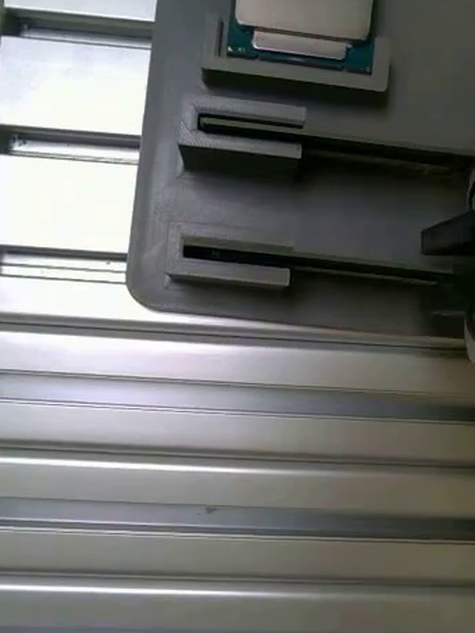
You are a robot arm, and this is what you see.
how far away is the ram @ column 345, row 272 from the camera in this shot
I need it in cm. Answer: 17 centimetres
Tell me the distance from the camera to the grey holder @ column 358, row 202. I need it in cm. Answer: 17 centimetres
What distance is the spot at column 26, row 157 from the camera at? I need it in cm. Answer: 19 centimetres
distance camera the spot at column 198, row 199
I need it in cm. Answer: 18 centimetres
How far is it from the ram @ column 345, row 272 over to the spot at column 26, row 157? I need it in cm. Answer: 11 centimetres
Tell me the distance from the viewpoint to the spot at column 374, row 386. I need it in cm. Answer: 18 centimetres
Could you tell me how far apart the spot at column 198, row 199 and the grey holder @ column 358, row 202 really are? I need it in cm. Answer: 5 centimetres
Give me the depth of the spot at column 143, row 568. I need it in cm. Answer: 18 centimetres
